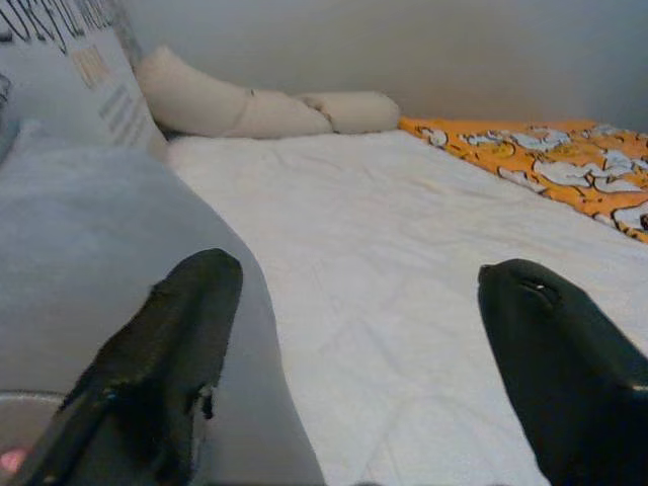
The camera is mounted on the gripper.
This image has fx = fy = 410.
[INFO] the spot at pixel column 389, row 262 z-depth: 561 millimeters.
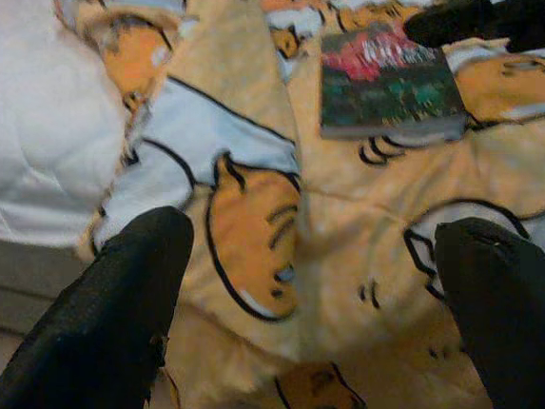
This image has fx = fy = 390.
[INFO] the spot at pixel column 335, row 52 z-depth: 491 millimeters.
